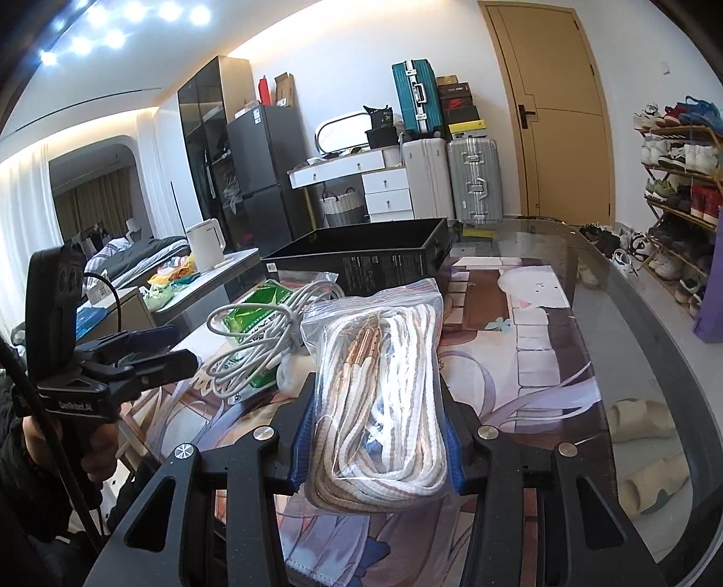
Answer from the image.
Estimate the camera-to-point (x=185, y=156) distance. Around 2.26 m.
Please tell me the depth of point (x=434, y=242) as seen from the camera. Around 0.24 m.
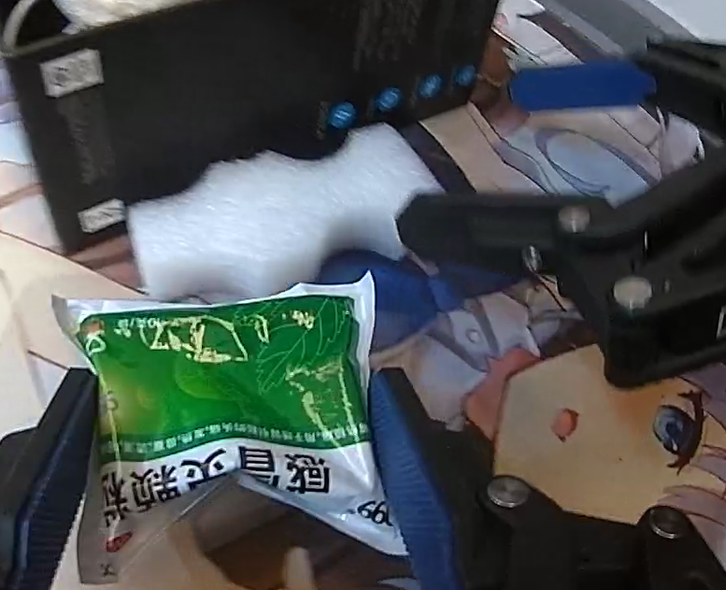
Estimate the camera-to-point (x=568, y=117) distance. Around 0.25 m.
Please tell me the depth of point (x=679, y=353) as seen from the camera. Around 0.09 m.
